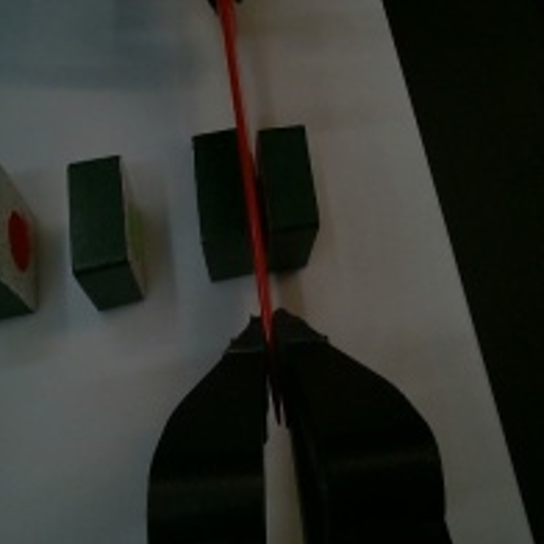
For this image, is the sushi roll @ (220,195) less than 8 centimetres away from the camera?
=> No.
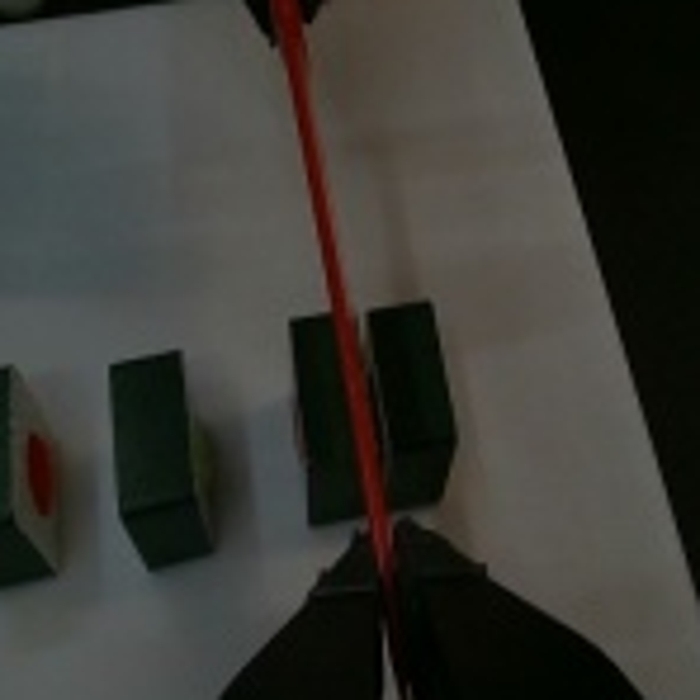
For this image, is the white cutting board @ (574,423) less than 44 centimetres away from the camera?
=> Yes.
